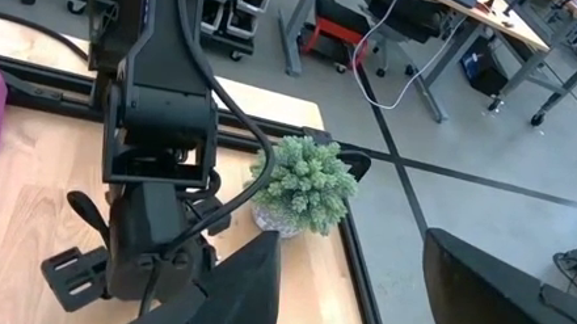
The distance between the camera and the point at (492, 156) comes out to 120.5 inches.
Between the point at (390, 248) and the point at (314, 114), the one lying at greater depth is the point at (390, 248).
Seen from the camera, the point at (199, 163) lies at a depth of 13.2 inches.
